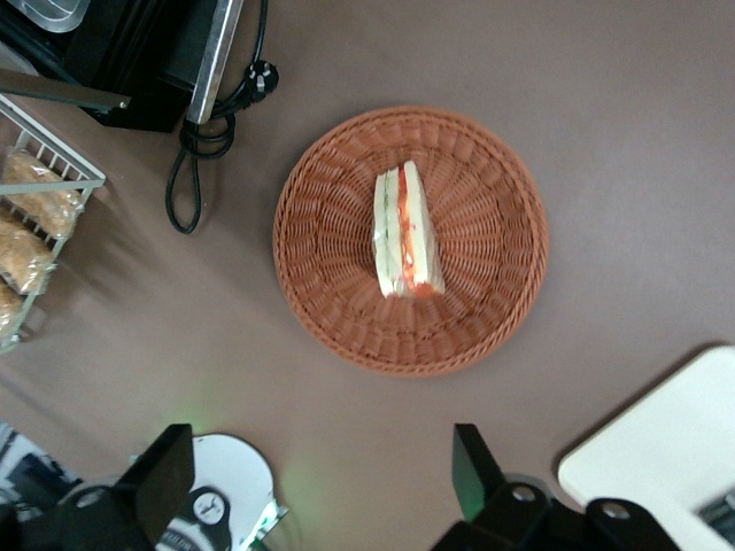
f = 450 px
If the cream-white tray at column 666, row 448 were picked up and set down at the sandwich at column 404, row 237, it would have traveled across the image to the left.
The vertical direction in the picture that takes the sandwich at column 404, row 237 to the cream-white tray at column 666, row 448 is down.
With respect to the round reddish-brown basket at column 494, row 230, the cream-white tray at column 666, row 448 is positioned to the right in the frame.
